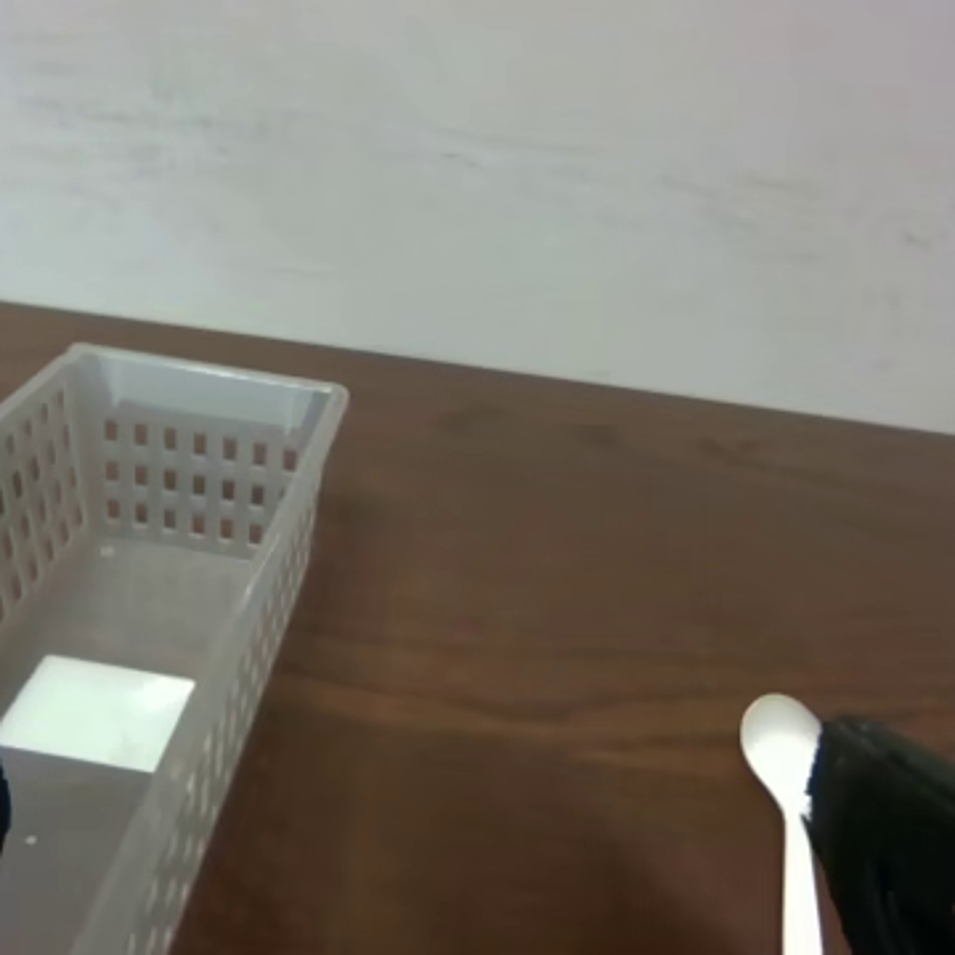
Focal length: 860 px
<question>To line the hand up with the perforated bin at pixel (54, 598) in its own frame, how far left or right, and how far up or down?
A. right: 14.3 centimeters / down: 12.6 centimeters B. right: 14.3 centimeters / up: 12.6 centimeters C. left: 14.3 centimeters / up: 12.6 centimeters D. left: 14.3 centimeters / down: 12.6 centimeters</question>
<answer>D.</answer>
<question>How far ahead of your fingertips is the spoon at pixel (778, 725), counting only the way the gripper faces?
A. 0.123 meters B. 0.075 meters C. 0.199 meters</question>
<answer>C.</answer>
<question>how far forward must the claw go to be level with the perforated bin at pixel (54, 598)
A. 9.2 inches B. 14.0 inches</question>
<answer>A.</answer>
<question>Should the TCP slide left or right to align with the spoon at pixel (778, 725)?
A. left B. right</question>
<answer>B.</answer>
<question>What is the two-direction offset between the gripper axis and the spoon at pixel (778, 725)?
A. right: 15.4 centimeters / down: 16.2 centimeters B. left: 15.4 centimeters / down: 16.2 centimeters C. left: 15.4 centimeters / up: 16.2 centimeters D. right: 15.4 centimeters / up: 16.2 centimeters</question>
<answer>A.</answer>
